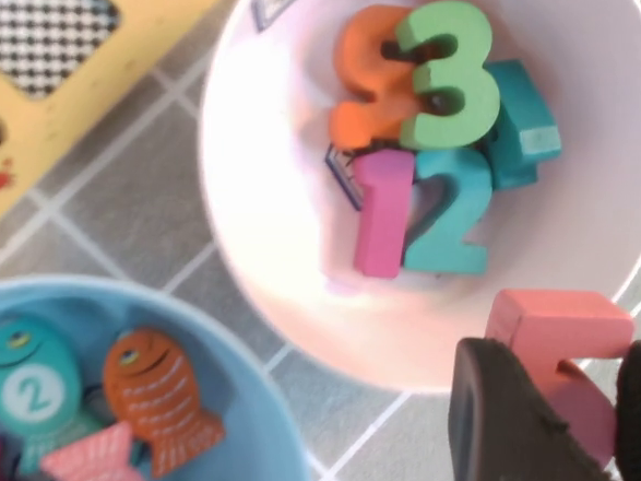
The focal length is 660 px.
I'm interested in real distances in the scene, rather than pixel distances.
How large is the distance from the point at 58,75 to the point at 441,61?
0.344 feet

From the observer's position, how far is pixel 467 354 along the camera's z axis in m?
0.108

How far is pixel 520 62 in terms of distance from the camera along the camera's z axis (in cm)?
19.9

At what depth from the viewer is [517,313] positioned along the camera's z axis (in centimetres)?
11.6

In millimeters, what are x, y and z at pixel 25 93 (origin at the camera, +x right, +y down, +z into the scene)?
(-80, -40, 183)

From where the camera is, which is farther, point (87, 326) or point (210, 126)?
point (87, 326)

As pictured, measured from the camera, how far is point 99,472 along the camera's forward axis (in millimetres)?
172

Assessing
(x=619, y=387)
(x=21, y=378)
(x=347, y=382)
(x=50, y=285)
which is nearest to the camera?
(x=619, y=387)

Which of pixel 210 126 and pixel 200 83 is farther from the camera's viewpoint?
pixel 200 83

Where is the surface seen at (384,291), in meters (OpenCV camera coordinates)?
(0.020, 0.016, 0.207)

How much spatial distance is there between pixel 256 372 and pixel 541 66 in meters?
0.122

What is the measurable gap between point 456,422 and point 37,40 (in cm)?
14.9

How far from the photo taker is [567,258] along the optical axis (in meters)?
0.190

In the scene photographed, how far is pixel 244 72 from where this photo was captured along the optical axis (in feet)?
0.582

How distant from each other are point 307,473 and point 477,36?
12.3cm

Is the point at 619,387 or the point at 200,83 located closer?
the point at 619,387

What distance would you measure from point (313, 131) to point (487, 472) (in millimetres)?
146

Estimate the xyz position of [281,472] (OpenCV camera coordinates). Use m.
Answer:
(-0.010, 0.062, 0.176)

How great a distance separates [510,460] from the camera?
0.072 m

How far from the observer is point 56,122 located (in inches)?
7.28

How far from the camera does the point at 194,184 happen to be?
19.6cm

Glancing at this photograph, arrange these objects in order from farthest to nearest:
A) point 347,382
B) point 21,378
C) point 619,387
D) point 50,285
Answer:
point 347,382, point 21,378, point 50,285, point 619,387

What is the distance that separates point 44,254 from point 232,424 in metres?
0.073
